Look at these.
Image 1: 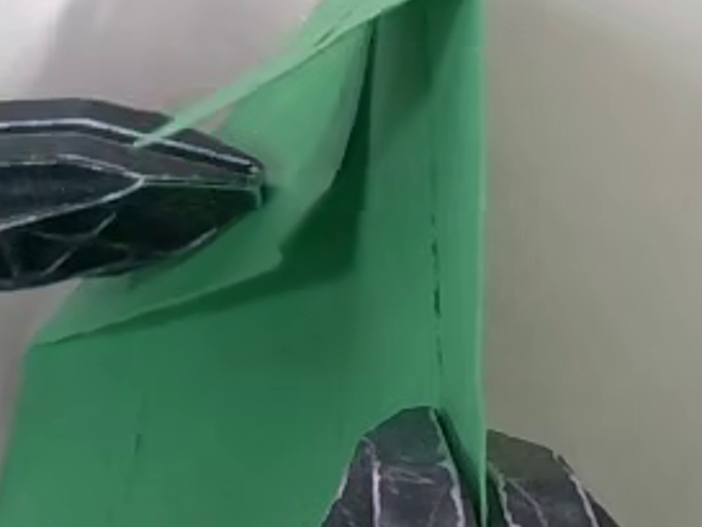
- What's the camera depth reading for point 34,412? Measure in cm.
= 18.6
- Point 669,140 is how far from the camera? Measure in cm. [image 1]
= 14.9
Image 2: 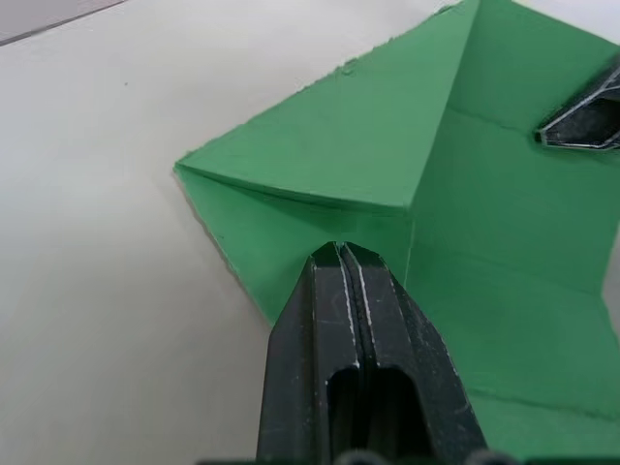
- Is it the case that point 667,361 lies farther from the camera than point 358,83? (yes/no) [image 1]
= No.
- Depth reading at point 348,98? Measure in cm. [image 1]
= 16.2
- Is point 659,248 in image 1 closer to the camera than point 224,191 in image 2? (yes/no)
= No.
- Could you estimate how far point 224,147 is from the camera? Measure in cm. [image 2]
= 11.5
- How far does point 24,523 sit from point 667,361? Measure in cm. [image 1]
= 11.2
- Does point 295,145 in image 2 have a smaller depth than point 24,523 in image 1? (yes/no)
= Yes.
